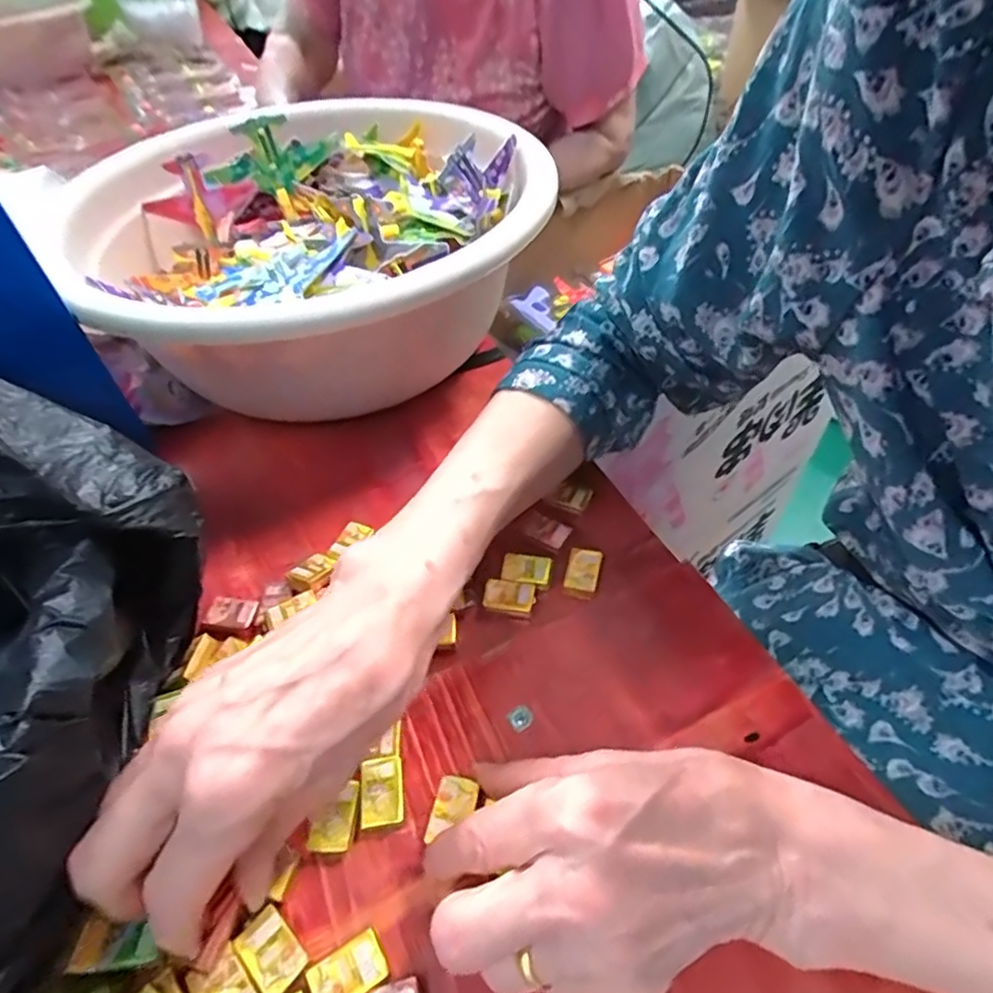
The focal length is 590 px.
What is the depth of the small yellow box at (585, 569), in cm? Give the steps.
Endpoints: (588, 549), (577, 595)
True span ≈ 2.5 cm
Span in the image = √((588 - 577)² + (595 - 549)²) = 47 px
Distance = focal length × true span / span in the image = 590 × 2.5 / 47 = 31.4 cm
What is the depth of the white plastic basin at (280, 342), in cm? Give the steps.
Endpoints: (48, 214), (551, 214)
True span ≈ 35.9 cm
Span in the image = 551 - 48 = 503 px
Distance = focal length × true span / span in the image = 590 × 35.9 / 503 = 42.1 cm
